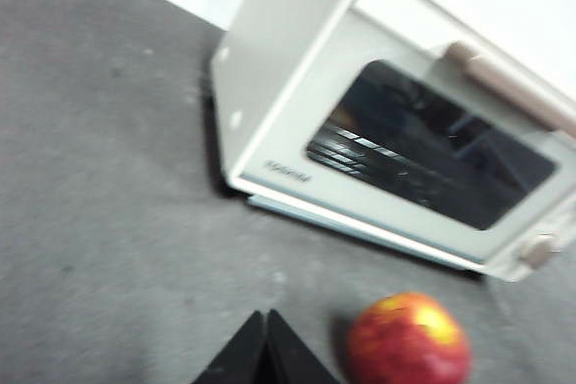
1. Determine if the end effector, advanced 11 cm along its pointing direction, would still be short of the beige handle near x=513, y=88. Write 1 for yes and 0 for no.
1
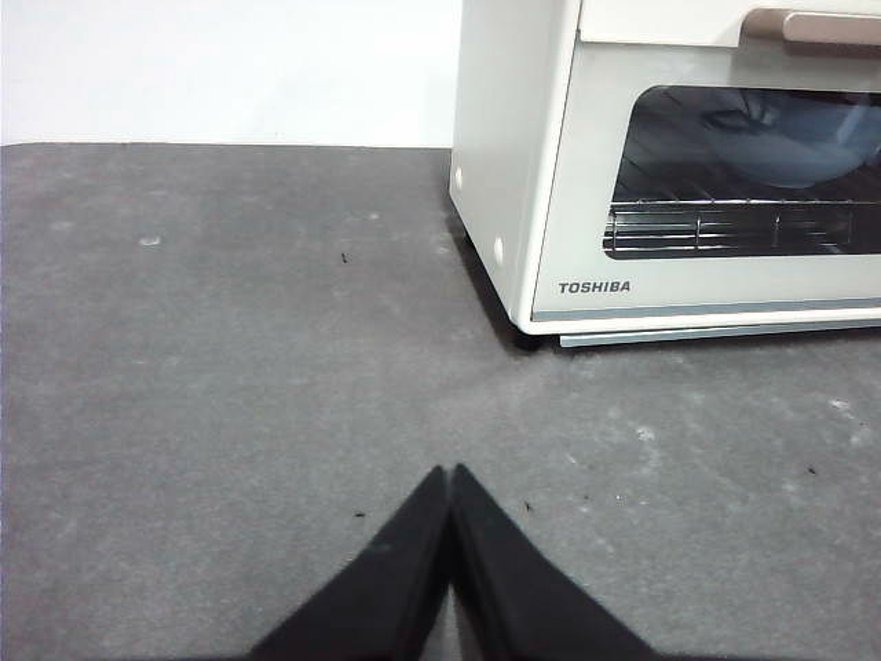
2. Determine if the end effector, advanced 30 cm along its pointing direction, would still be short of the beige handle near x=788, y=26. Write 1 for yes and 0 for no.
0
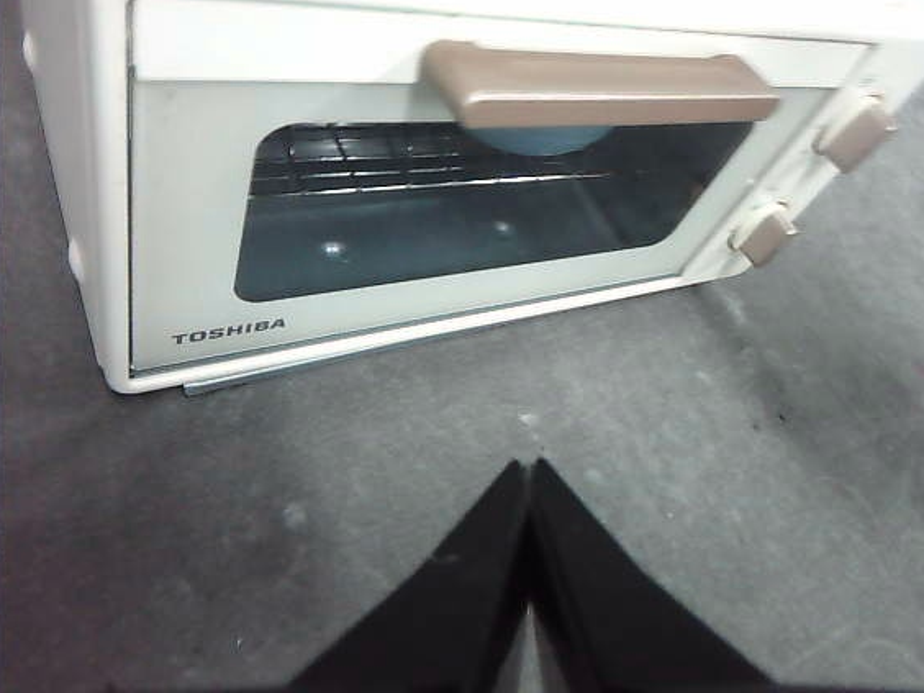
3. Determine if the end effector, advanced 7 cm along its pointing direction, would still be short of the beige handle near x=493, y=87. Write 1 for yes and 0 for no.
1
